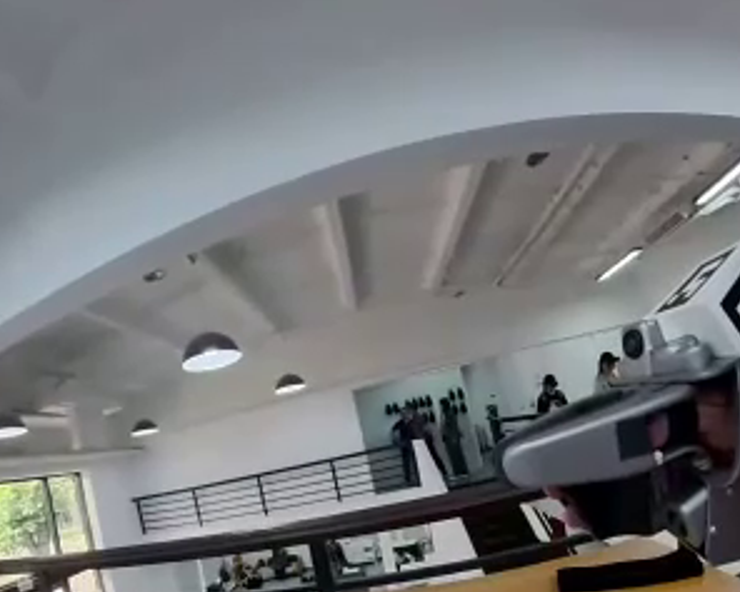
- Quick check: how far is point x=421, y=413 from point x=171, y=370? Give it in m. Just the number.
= 4.587
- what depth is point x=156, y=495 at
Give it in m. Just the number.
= 5.502
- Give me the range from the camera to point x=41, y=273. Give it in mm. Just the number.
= 1215
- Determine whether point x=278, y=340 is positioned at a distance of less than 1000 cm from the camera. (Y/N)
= Y
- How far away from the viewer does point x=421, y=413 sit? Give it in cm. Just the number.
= 691.1
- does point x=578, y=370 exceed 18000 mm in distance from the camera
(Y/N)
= N
